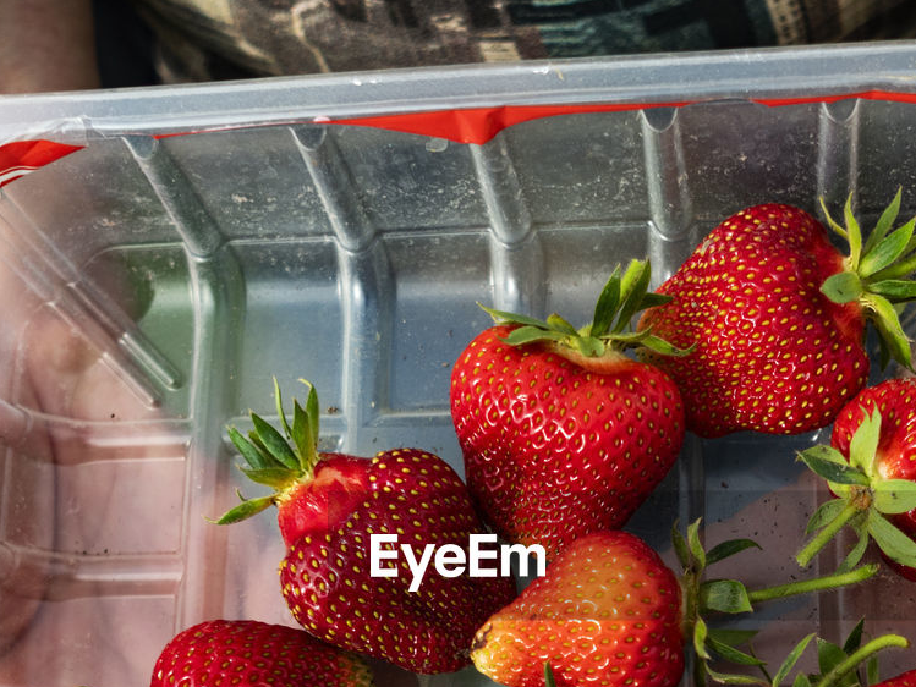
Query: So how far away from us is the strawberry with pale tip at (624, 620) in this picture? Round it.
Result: 29 cm.
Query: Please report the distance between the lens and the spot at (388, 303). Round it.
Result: 35 cm.
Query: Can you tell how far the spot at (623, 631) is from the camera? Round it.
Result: 29 cm.
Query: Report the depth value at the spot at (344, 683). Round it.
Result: 31 cm.
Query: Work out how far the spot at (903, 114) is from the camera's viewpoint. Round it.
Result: 31 cm.
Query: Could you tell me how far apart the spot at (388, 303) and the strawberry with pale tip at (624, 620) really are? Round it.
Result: 10 cm.
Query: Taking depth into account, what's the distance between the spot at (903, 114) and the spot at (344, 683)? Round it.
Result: 13 cm.
